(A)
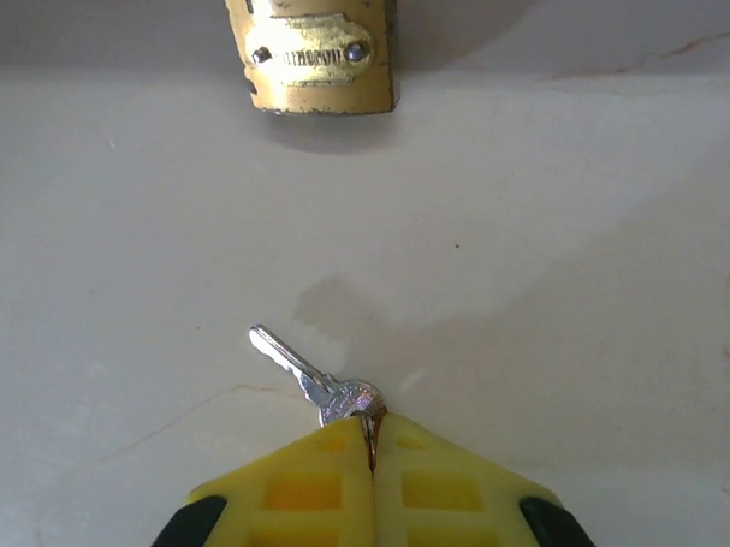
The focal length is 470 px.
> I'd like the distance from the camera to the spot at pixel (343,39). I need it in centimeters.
Around 8.2 cm.
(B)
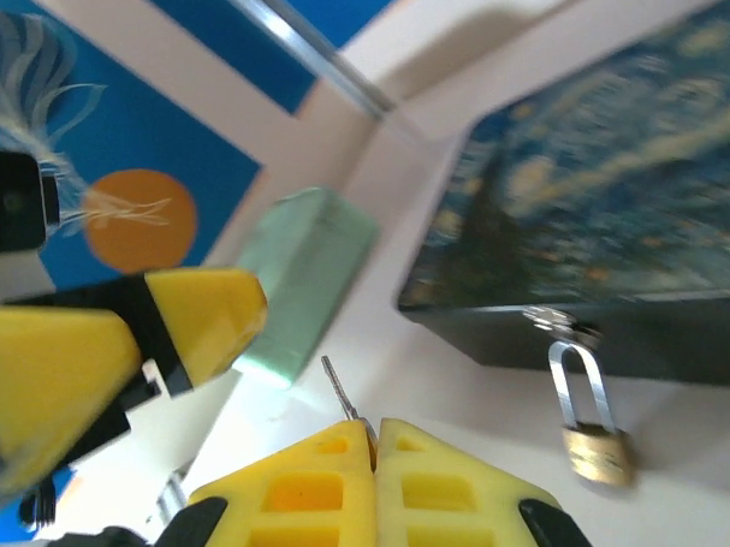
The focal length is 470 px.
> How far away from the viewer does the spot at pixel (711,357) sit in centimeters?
Somewhere near 20.0 cm.
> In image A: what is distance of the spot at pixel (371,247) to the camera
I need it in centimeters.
Looks like 9.8 cm.
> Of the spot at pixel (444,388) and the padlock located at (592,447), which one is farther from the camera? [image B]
Farther: the spot at pixel (444,388)
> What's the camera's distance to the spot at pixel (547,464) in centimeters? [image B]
Estimated at 26.7 cm.
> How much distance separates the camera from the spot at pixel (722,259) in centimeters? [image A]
It's roughly 8.5 cm from the lens.
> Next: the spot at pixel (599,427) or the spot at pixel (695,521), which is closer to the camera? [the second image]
Closer: the spot at pixel (695,521)
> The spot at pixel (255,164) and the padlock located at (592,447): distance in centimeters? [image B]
That's roughly 70.5 cm.
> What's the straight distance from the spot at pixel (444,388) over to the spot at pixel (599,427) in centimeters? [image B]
Straight line: 14.6 cm.
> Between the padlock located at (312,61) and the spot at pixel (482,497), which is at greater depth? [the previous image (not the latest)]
The padlock located at (312,61) is further.
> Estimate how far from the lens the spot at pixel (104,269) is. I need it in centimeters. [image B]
The depth is 68.3 cm.
